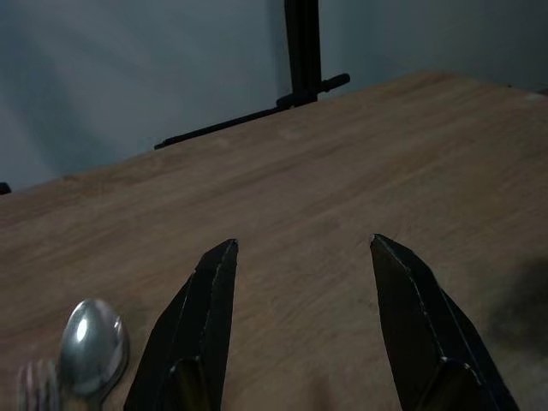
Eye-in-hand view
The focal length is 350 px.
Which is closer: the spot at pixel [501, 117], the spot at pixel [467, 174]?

spot at pixel [467, 174]

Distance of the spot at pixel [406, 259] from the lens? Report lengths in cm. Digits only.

8.8

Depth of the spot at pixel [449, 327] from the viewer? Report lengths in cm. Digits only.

6.9

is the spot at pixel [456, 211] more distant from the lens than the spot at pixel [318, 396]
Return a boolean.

true

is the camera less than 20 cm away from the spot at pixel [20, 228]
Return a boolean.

false

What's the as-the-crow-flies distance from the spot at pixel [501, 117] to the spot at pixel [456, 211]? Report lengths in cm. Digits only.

23.3

